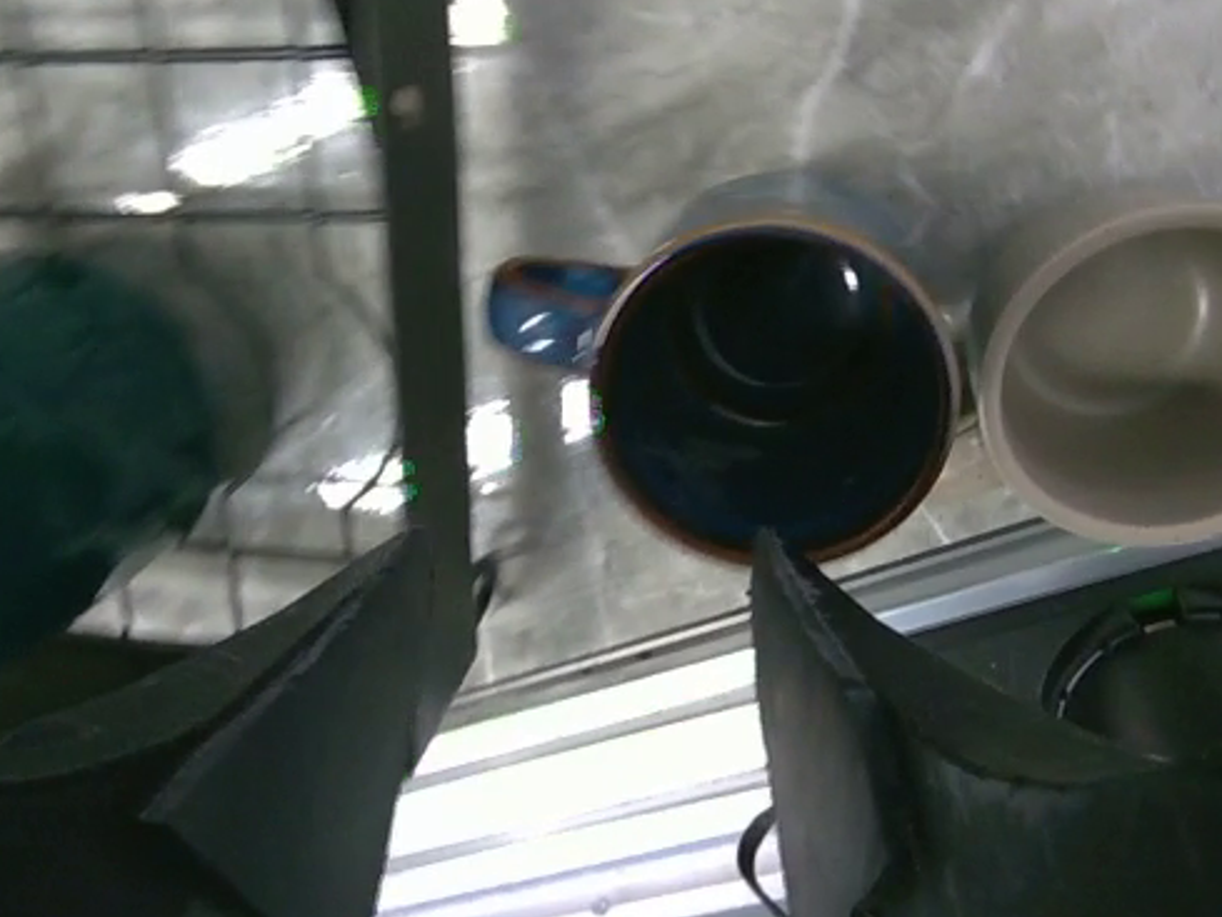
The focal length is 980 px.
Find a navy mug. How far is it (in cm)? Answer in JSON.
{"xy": [778, 381], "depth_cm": 22.9}
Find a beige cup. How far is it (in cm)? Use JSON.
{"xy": [1178, 351], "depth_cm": 22.1}
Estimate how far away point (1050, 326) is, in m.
0.22
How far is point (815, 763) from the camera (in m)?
0.10
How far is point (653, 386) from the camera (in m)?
0.20
